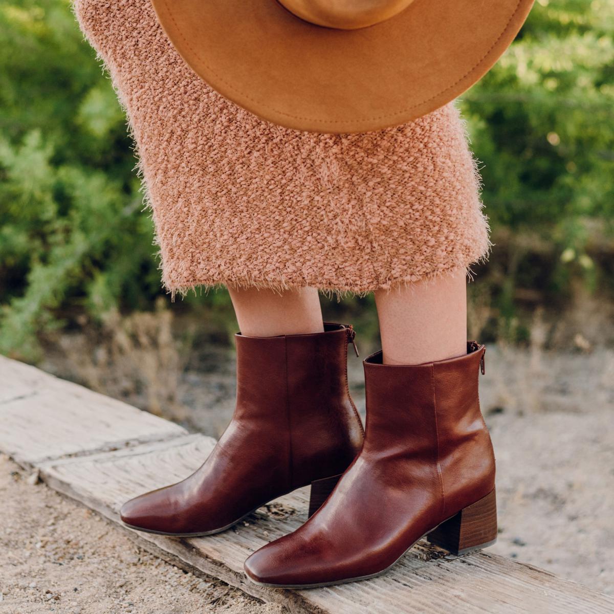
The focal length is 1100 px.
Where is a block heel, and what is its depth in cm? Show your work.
Pixel: (468, 528)
Opposite edges: (436, 545), (496, 510)
Size in pixels = sqrt((496 - 436)^2 + (545 - 510)^2) = 69 px
Real size: about 6.8 cm
Distance from the camera = focal length * real size / size in pixels = 1100 * 6.8 / 69 = 108.4 cm
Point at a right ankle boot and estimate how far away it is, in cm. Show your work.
Pixel: (267, 437)
Opposite edges: (172, 534), (352, 330)
Size in pixels = sqrt((352 - 172)^2 + (534 - 330)^2) = 272 px
Real size: about 27.9 cm
Distance from the camera = focal length * real size / size in pixels = 1100 * 27.9 / 272 = 112.8 cm
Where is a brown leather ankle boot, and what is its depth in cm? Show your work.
Pixel: (399, 480)
Opposite edges: (306, 587), (484, 349)
Size in pixels = sqrt((484 - 306)^2 + (587 - 349)^2) = 297 px
Real size: about 27.7 cm
Distance from the camera = focal length * real size / size in pixels = 1100 * 27.7 / 297 = 102.6 cm
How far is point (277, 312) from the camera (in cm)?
111.4
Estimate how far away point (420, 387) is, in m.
1.015
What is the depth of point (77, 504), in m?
1.310
